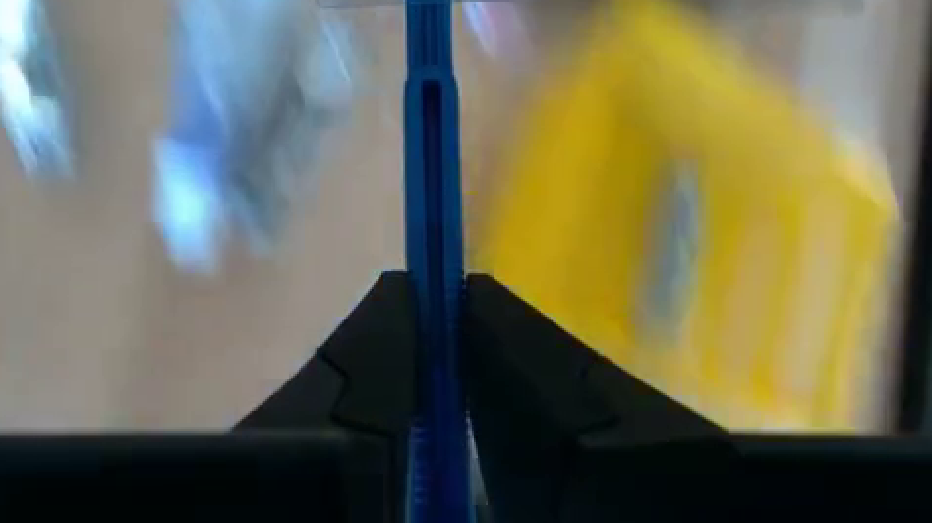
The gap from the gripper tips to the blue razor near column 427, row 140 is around 0.029 m.
